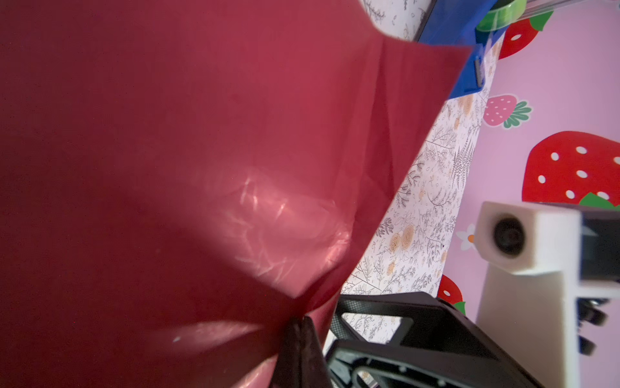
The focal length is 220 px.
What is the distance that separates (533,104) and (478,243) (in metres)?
0.564

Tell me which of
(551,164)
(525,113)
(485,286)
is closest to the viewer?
(485,286)

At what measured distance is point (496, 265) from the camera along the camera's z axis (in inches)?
4.51

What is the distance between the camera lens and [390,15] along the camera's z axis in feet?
0.693

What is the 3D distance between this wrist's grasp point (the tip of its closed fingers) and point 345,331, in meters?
0.055

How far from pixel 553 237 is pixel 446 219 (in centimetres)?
40.8

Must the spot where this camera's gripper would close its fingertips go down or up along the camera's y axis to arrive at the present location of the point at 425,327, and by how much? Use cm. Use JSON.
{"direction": "down", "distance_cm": 2.5}

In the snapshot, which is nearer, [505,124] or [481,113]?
[481,113]

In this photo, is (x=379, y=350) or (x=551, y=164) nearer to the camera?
(x=379, y=350)

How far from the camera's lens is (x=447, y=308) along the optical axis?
0.141 m

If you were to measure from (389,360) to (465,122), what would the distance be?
1.537 feet

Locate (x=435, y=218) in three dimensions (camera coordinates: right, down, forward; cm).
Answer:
(25.4, 2.7, 40.8)

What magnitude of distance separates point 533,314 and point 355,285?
0.577 feet

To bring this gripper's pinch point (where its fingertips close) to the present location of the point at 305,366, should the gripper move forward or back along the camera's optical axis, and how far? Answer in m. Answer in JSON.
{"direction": "back", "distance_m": 0.028}

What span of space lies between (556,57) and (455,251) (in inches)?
16.80

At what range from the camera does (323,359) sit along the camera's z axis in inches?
2.73

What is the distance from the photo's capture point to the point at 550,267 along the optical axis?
0.098 m

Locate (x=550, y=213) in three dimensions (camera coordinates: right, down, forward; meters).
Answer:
(0.111, 0.004, 0.096)

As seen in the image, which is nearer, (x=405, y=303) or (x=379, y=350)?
(x=379, y=350)

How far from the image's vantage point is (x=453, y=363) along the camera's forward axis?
0.318 ft

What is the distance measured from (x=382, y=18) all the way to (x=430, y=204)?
286 mm

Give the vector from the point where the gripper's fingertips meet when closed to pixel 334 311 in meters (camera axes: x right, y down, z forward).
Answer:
(0.021, 0.009, 0.035)

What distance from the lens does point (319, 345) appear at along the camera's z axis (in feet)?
0.245

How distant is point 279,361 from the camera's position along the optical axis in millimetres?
68

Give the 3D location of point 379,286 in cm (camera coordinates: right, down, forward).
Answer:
(11.5, 11.4, 31.7)

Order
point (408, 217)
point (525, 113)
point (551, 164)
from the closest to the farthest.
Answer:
point (408, 217), point (551, 164), point (525, 113)

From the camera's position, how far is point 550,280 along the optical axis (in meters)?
0.101
